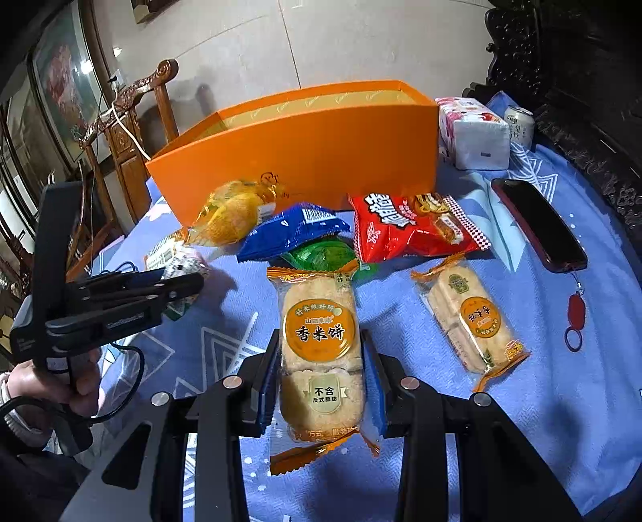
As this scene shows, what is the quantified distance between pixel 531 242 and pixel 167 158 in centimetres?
41.5

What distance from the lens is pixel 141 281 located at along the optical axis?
188 mm

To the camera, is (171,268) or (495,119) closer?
(171,268)

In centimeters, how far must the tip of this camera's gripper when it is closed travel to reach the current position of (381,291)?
8.6

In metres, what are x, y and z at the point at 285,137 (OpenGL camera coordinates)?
(-0.035, 0.127, -0.205)

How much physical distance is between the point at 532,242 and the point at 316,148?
24.3 cm

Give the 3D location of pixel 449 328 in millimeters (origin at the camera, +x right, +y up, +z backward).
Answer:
(88, -38, -153)

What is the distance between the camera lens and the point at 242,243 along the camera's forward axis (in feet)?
0.891

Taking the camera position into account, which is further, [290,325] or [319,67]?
[319,67]

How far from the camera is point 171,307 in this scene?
197 millimetres

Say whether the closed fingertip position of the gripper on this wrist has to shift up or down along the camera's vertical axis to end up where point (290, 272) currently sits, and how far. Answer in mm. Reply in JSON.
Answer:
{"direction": "up", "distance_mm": 37}

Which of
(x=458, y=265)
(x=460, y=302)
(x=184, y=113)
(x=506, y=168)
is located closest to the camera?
(x=460, y=302)

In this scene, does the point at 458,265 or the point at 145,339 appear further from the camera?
the point at 145,339

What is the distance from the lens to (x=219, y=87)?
1.658ft

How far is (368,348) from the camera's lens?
10.3cm

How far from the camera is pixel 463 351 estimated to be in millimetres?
140

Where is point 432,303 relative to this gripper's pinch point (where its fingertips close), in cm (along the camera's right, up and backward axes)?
(8.1, 1.4, -4.2)

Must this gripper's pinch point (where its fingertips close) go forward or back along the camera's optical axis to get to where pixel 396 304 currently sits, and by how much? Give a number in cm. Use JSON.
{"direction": "forward", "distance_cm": 5.7}

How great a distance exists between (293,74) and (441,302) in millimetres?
612

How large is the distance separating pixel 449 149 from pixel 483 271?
0.778ft

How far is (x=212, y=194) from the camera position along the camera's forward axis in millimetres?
227

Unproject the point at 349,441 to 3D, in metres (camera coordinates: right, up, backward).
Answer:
(0.017, -0.103, -0.128)

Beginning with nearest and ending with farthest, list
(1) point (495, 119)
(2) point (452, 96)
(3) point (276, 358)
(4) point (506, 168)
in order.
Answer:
(3) point (276, 358) < (1) point (495, 119) < (4) point (506, 168) < (2) point (452, 96)

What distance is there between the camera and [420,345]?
16.1 centimetres

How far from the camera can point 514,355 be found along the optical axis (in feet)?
0.387

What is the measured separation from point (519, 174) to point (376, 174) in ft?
0.827

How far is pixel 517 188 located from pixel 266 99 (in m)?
0.421
